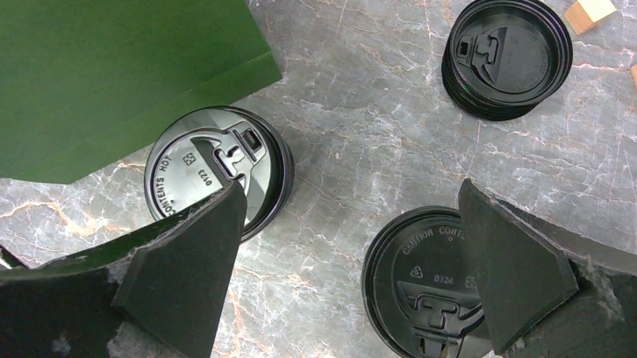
the matte green paper bag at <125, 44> side relative to gripper (left/right)	left
the small wooden cube at <593, 7> offset from gripper (L/R)	right: 0.211 meters
